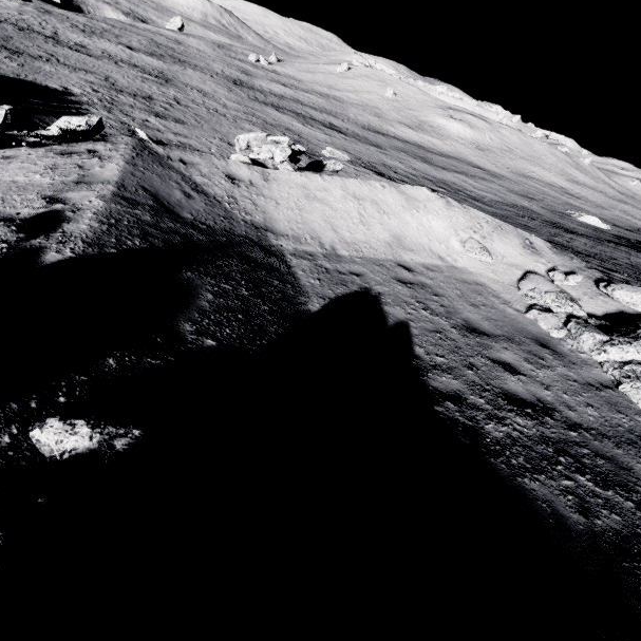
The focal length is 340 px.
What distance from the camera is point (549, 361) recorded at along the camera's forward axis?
727cm

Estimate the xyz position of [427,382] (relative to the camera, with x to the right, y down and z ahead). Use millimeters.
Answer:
(1781, 1040, 5649)

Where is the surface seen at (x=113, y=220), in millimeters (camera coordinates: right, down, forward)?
(-3713, -1800, 6054)

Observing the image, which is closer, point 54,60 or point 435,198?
point 435,198

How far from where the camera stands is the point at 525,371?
6.71 meters

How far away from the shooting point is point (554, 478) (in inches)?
178

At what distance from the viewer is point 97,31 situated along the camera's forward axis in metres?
67.1

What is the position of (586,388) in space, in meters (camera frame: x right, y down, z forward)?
(5.29, 1.34, 6.74)

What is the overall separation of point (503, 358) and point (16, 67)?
47.5 meters

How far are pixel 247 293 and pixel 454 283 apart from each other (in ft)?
20.7

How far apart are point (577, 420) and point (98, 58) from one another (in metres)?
65.8

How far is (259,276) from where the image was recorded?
6859mm

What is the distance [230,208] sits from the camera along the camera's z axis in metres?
9.05

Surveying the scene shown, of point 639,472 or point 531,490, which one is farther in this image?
point 639,472

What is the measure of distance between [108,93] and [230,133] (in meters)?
12.5

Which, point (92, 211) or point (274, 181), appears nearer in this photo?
point (92, 211)

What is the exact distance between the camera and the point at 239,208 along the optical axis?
9189 mm

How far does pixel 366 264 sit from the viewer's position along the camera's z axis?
30.5 feet

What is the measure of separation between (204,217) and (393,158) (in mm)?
51095

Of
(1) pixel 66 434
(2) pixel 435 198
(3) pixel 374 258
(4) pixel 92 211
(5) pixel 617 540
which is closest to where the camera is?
(1) pixel 66 434

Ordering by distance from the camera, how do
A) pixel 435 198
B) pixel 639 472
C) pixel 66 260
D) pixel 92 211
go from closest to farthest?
pixel 66 260 < pixel 639 472 < pixel 92 211 < pixel 435 198

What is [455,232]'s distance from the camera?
1186 cm

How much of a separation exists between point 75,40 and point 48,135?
210 feet
